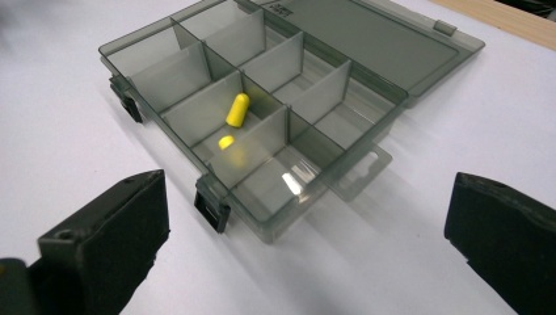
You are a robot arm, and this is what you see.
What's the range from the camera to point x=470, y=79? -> 0.247 meters.
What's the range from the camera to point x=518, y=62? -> 0.257 meters.
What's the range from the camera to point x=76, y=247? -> 0.053 meters.
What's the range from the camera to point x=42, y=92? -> 0.258 meters.
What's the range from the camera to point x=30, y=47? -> 0.298 meters.
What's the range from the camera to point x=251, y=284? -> 0.161 meters.
